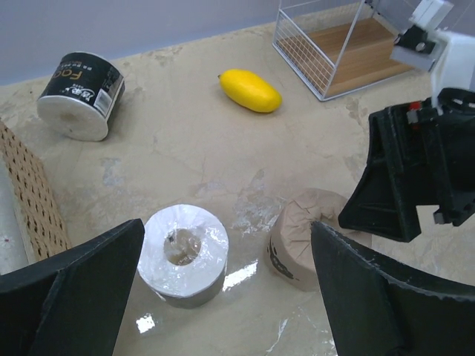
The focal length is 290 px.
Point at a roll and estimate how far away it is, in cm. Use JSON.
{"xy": [76, 103], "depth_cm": 40.7}
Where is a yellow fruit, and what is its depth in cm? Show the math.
Pixel: (249, 90)
Edge pixels: (224, 72), (275, 109)
Size in the image = sqrt((275 - 224)^2 + (109 - 72)^2) = 63 px
True size ≈ 11.5 cm
Depth = focal length * true size / size in the image = 290 * 11.5 / 63 = 52.9 cm
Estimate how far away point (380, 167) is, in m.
0.23
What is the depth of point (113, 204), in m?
0.43
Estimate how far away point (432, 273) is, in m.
0.42
